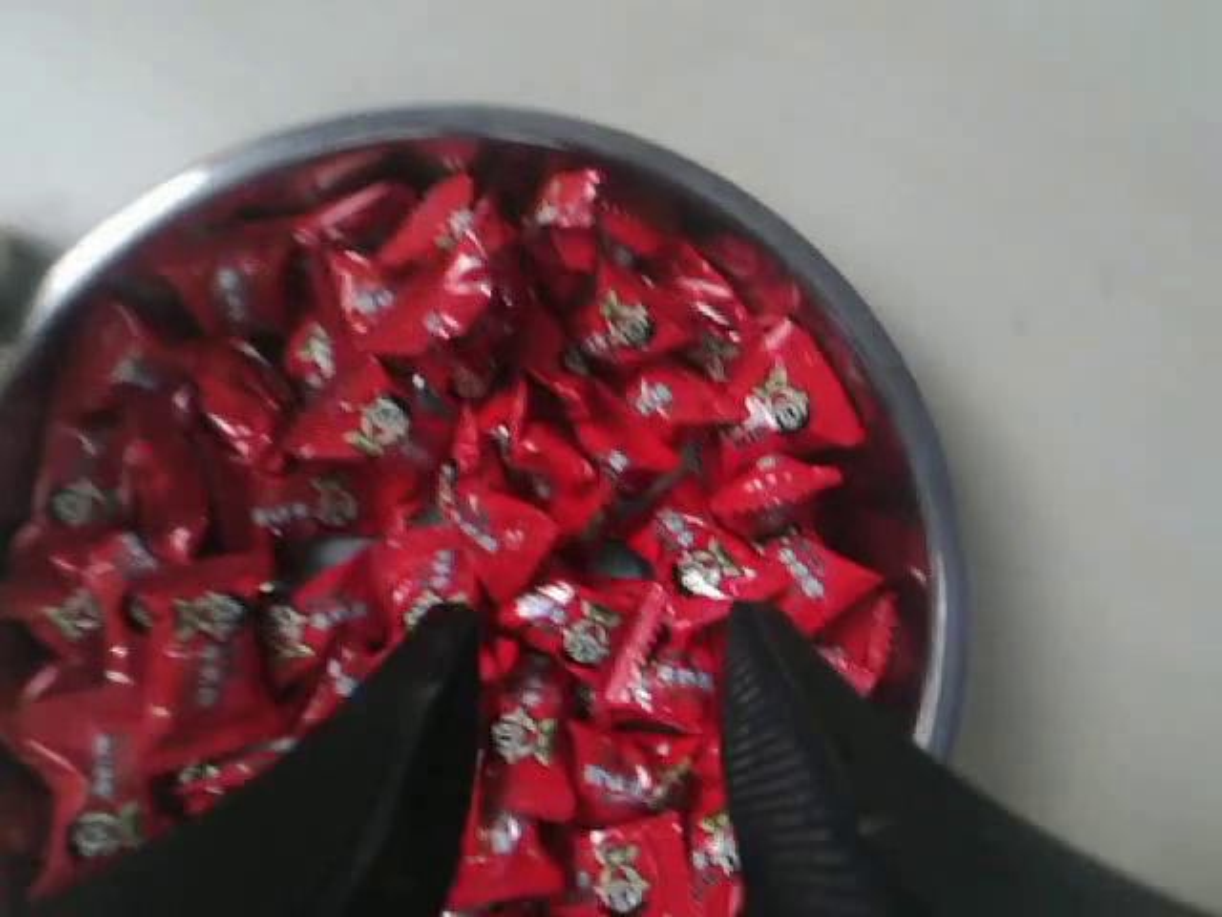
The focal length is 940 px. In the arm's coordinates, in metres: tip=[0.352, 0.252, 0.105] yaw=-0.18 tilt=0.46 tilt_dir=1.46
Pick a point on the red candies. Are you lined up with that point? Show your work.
Red candies: pixel (382, 423)
Where the gripper would land: (610, 598)
Offset right in the picture ≈ -0.056 m
Offset up in the picture ≈ 0.041 m
Picture right, in the arm's axes = (cos(yaw), sin(yaw)) = (cos(-0.18), sin(-0.18)) = (0.984, -0.179)
Picture up, in the arm's axes = (-sin(yaw), cos(yaw)) = (0.179, 0.984)
Move = offset right × picture right + offset up × picture up = -0.056 × (0.984, -0.179) + 0.041 × (0.179, 0.984) = (-0.048, 0.050) m
Goal = tip + move = (0.352, 0.252) + (-0.048, 0.050) = (0.304, 0.302) m
Distance to move = √((-0.048)² + 0.050²) = 0.069 m
Lined up (within 0.02 m)? 0.069 ≥ 0.02, so no
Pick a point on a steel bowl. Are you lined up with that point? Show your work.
Steel bowl: pixel (900, 409)
Where the gripper would land: (610, 598)
Offset right in the picture ≈ 0.065 m
Offset up in the picture ≈ 0.044 m
Picture right, in the arm's axes = (cos(yaw), sin(yaw)) = (cos(-0.18), sin(-0.18)) = (0.984, -0.179)
Picture up, in the arm's axes = (-sin(yaw), cos(yaw)) = (0.179, 0.984)
Move = offset right × picture right + offset up × picture up = 0.065 × (0.984, -0.179) + 0.044 × (0.179, 0.984) = (0.072, 0.032) m
Goal = tip + move = (0.352, 0.252) + (0.072, 0.032) = (0.424, 0.284) m
Distance to move = √(0.072² + 0.032²) = 0.079 m
Lined up (within 0.02 m)? 0.079 ≥ 0.02, so no
